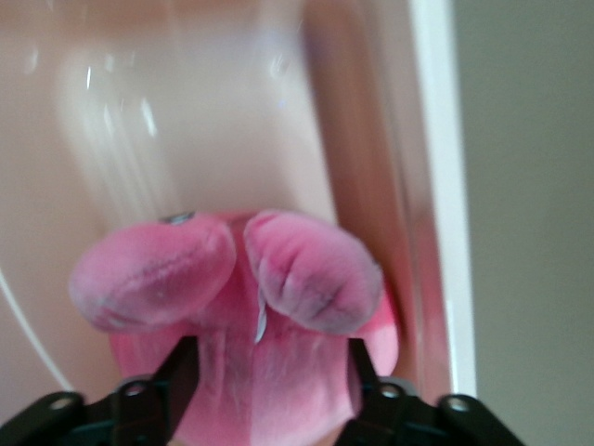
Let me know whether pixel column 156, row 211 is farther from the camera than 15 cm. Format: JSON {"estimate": true}
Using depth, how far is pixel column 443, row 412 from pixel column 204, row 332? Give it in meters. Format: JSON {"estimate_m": 0.109}
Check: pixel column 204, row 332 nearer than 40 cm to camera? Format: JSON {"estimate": true}
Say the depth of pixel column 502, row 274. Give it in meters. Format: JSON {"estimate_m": 0.305}
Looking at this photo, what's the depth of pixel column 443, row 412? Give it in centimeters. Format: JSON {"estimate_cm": 10.1}
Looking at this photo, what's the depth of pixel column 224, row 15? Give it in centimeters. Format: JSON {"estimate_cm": 23.5}
